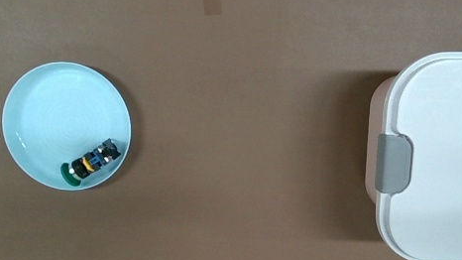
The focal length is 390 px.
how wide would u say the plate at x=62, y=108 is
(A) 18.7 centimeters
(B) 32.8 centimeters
A
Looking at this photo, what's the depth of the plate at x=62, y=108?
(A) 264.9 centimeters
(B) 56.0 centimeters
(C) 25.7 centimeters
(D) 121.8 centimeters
B
